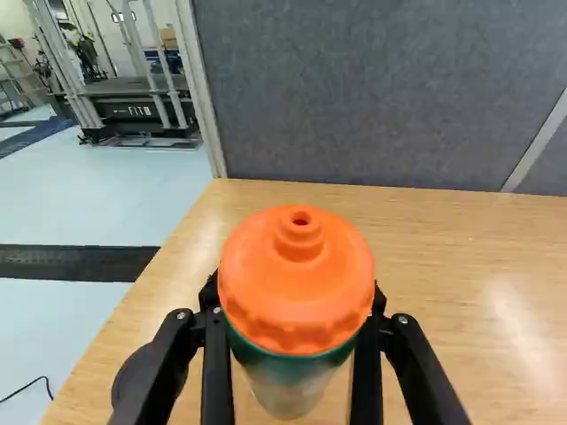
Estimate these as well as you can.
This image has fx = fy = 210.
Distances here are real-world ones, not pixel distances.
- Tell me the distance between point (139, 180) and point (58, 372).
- 1562 millimeters
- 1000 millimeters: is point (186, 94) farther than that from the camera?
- yes
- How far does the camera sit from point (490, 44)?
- 395 millimeters
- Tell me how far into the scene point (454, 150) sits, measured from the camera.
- 538 millimeters
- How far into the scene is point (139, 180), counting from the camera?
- 1916 millimeters
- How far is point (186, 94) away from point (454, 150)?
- 2416 millimeters
